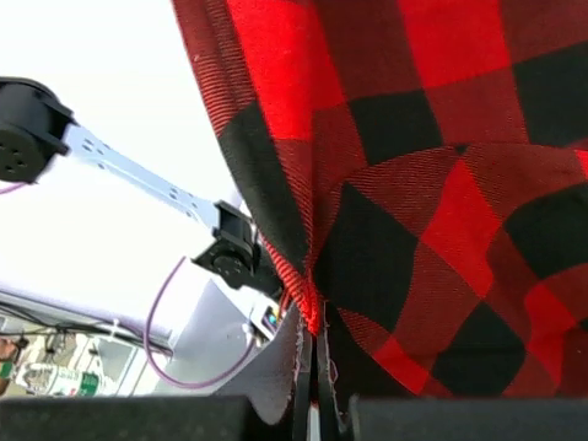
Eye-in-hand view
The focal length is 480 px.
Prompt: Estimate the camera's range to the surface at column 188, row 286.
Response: From the lens, the surface at column 188, row 286 is about 964 millimeters away.

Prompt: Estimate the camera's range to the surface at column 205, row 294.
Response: From the lens, the surface at column 205, row 294 is about 905 millimeters away.

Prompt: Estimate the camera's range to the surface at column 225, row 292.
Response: From the lens, the surface at column 225, row 292 is about 843 millimeters away.

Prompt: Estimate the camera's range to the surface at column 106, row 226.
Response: From the lens, the surface at column 106, row 226 is about 868 millimeters away.

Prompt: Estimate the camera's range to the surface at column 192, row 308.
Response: From the lens, the surface at column 192, row 308 is about 929 millimeters away.

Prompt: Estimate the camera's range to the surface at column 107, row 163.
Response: From the lens, the surface at column 107, row 163 is about 513 millimeters away.

